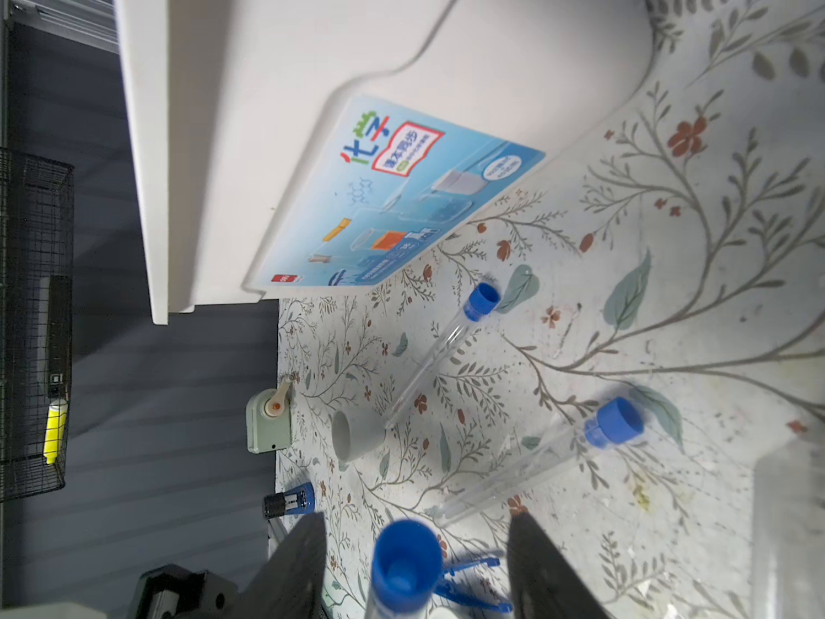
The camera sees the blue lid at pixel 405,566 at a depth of 8.1 centimeters.
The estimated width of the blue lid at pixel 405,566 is 1.5 centimeters.
